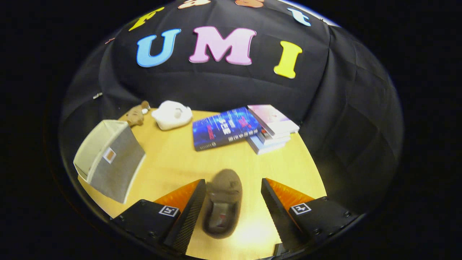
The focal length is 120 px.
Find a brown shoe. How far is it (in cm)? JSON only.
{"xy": [218, 188], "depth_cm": 24.6}
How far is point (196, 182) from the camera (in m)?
0.131
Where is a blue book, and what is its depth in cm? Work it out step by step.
Pixel: (223, 128)
Endpoints: (193, 138), (255, 118)
Apparent span = √((255 - 193)² + (138 - 118)²) = 65 px
True span ≈ 26.8 cm
Depth = focal length · true span / apparent span = 120 · 26.8 / 65 = 49.5 cm
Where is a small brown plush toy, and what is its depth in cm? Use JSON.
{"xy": [135, 117], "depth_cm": 48.2}
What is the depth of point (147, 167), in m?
0.327
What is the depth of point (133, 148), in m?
0.284
